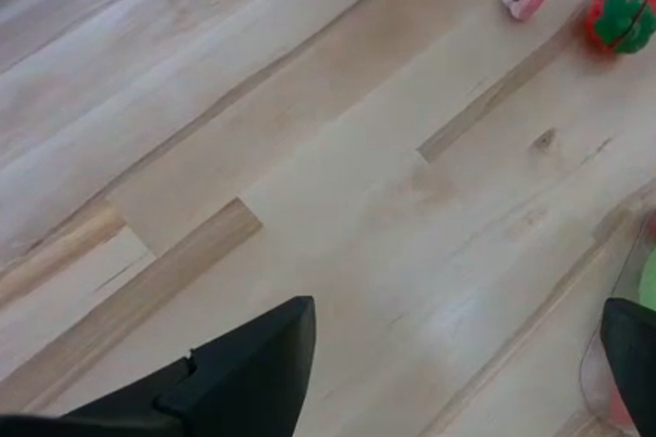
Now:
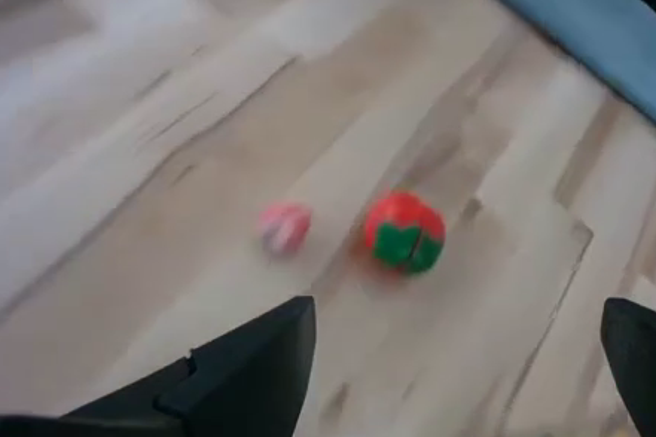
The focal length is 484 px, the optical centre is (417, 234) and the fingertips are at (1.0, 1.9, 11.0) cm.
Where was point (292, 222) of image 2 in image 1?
out of view
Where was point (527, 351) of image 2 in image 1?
out of view
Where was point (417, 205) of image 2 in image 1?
out of view
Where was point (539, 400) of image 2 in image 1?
out of view
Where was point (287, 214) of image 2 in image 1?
out of view
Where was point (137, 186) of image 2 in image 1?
out of view
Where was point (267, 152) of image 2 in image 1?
out of view
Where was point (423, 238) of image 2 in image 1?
[644, 11]
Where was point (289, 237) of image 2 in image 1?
[528, 2]
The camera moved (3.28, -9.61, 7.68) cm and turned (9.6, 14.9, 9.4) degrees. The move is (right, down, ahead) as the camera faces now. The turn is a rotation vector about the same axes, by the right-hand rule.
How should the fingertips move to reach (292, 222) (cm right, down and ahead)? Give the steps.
Same point in image 1: out of view, so can't triangulate
Depth ~ 24.3 cm
Right of the camera = (x - centre x) * depth / focal length = (292 - 417) * 24.3 / 484 = -6.3 cm
Down from the camera = (y - centre y) * depth / focal length = (222 - 234) * 24.3 / 484 = -0.6 cm
Offset = (right, down, depth) - fingertips = (-6.3, -0.6, 24.3) - (1.0, 1.9, 11.0) = (-7.3, -2.5, 13.3) cm
Is that point where the fingertips would close? no
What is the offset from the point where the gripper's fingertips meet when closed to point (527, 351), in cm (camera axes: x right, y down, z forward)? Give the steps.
Same point in image 1: out of view, so can't triangulate
Depth ~ 28.9 cm
Right of the camera = (x - centre x) * depth / focal length = (527 - 417) * 28.9 / 484 = 6.6 cm
Down from the camera = (y - centre y) * depth / focal length = (351 - 234) * 28.9 / 484 = 7.0 cm
Offset = (right, down, depth) - fingertips = (6.6, 7.0, 28.9) - (1.0, 1.9, 11.0) = (5.6, 5.1, 17.9) cm
Is that point where the fingertips would close? no
